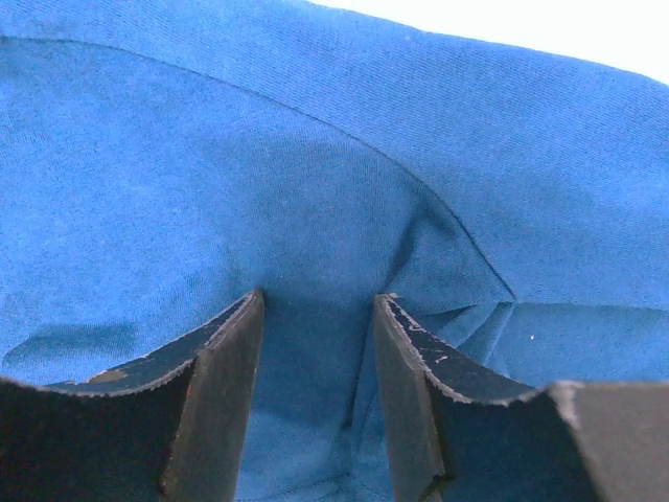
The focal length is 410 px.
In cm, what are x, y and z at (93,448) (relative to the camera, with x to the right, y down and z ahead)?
(-3.1, 2.5, 5.2)

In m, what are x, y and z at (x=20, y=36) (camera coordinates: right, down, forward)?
(-0.088, -0.061, 0.115)

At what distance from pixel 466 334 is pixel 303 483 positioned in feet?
0.307

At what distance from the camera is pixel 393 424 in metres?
0.100

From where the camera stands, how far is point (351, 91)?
0.127m

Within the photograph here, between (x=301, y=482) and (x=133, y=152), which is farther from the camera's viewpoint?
(x=301, y=482)

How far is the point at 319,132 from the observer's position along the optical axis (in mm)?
131

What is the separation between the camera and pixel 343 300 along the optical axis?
0.149 m

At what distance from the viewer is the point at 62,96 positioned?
123 mm

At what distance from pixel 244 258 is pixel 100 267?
49mm

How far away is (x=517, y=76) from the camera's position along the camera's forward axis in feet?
0.426

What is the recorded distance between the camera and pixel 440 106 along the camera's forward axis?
0.426 ft

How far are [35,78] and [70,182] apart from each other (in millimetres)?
31

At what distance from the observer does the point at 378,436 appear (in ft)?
0.531

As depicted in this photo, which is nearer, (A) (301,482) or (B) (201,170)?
(B) (201,170)

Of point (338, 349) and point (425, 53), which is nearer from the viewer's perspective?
point (425, 53)

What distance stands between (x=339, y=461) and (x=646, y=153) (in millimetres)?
165

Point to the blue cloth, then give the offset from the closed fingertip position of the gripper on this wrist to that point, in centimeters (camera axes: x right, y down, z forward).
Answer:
[209,158], offset (-3.4, -4.9, -1.6)
